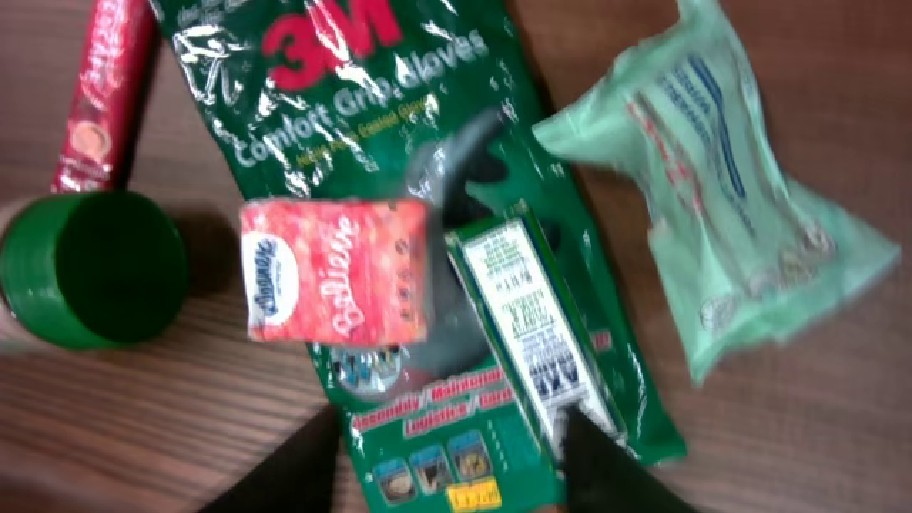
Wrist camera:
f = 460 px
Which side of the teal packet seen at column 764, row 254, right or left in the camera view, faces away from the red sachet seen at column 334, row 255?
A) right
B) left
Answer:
A)
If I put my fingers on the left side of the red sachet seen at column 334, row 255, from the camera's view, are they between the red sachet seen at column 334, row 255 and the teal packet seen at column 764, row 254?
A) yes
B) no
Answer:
B)
